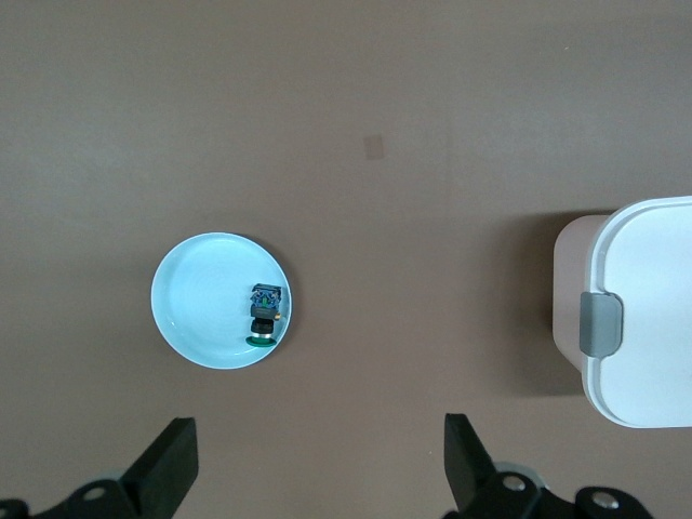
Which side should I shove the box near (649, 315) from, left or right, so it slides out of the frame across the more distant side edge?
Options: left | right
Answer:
right
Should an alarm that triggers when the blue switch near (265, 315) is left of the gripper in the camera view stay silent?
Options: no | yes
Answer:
no
